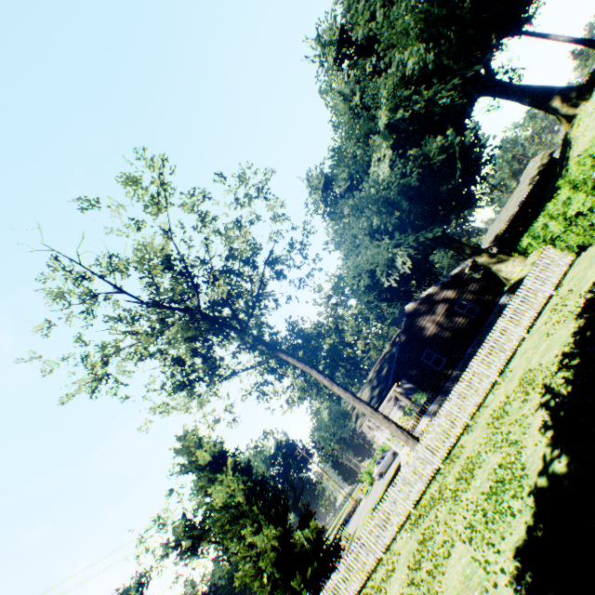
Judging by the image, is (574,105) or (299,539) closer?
(299,539)

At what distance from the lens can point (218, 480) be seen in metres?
23.2

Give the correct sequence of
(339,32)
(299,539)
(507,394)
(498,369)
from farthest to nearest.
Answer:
(339,32) → (299,539) → (498,369) → (507,394)

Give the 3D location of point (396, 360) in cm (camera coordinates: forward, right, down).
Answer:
(2494, 830, 526)

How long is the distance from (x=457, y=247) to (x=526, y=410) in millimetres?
28777

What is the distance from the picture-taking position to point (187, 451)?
24.9 meters

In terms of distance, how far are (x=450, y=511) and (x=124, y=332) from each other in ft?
57.5

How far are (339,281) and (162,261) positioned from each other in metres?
24.6

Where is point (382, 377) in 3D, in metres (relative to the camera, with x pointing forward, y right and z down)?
(26.27, 7.51, 7.10)

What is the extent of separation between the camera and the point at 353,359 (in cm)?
4488

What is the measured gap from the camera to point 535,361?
11164 mm

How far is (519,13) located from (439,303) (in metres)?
26.9

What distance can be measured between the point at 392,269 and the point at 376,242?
12.2 ft

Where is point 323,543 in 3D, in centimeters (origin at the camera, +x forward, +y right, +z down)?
(2072, 178, 1713)

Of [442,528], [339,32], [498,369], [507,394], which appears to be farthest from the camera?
[339,32]

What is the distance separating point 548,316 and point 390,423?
9.25m

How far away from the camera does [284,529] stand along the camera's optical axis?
20.6m

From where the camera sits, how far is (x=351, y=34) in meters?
31.5

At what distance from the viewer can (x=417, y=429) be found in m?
23.1

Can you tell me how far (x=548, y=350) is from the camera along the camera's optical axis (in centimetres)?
1070

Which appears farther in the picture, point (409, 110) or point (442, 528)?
point (409, 110)

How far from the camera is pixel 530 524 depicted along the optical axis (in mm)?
5801

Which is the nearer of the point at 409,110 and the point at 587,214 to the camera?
the point at 587,214
